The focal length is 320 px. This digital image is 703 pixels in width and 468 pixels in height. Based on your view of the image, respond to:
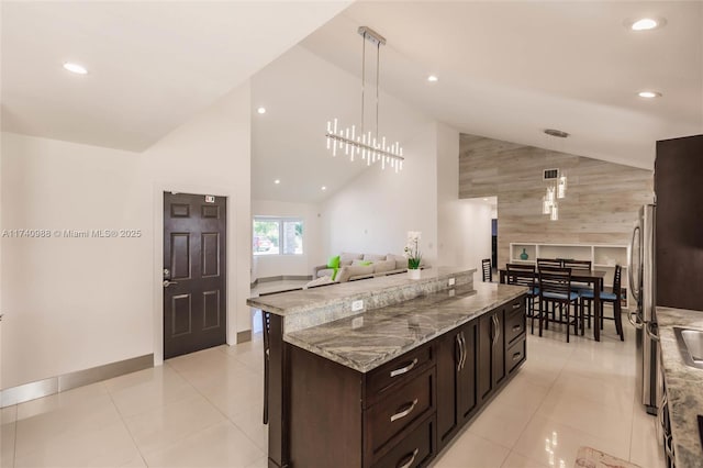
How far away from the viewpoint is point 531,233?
23.9 feet

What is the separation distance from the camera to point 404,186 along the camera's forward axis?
8.00 m

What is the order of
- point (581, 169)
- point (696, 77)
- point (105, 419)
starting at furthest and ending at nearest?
point (581, 169) > point (105, 419) > point (696, 77)

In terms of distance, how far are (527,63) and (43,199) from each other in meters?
4.42

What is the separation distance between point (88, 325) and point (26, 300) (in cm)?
54

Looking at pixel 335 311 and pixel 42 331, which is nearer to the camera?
pixel 335 311

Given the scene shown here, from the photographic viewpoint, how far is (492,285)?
12.0ft

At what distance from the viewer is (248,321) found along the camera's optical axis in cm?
449

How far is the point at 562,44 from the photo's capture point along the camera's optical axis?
2113 mm

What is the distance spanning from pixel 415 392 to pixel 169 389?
2.56 meters

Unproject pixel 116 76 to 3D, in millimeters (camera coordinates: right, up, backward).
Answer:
(-1275, 857, -1765)

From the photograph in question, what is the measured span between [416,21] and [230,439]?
3.44m

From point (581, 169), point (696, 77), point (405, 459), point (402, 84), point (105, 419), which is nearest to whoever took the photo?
point (405, 459)

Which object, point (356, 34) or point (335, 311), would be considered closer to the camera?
point (335, 311)

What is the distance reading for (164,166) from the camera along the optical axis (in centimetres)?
374

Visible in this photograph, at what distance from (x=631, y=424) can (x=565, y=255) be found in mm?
5226

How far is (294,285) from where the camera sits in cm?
952

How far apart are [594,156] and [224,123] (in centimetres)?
658

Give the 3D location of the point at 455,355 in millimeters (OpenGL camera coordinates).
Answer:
(706, -826, -2209)

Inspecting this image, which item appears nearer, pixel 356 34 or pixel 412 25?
pixel 412 25

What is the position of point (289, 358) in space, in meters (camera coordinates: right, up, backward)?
(-0.36, -0.73, -1.90)

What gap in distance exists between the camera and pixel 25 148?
292 centimetres

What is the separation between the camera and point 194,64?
5.43 ft
